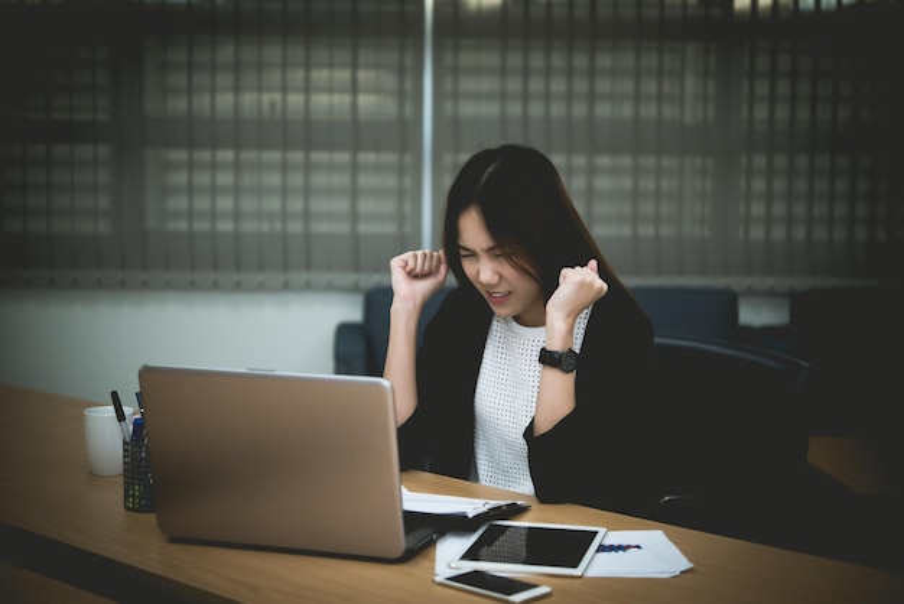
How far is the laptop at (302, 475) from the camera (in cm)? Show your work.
Opposite edges: (155, 514), (432, 531)
Actual size across the view ≈ 31.9 cm
Apparent size = √((432 − 155)² + (531 − 514)²) = 278 px
Focal length ≈ 940 px
Distance = focal length × actual size ÷ apparent size = 940 × 31.9 ÷ 278 = 107.9 cm
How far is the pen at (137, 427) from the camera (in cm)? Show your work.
Opposite edges: (140, 415), (137, 442)
Actual size across the view ≈ 3.8 cm
Apparent size = √((140 − 137)² + (442 − 415)²) = 27 px
Distance = focal length × actual size ÷ apparent size = 940 × 3.8 ÷ 27 = 132.3 cm
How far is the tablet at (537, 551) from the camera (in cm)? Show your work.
Opposite edges: (450, 565), (605, 529)
Actual size across the view ≈ 18.9 cm
Apparent size = √((605 − 450)² + (565 − 529)²) = 159 px
Distance = focal length × actual size ÷ apparent size = 940 × 18.9 ÷ 159 = 111.7 cm
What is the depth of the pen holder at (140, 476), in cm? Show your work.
Opposite edges: (137, 441), (139, 512)
Actual size across the view ≈ 9.7 cm
Apparent size = √((139 − 137)² + (512 − 441)²) = 71 px
Distance = focal length × actual size ÷ apparent size = 940 × 9.7 ÷ 71 = 128.4 cm
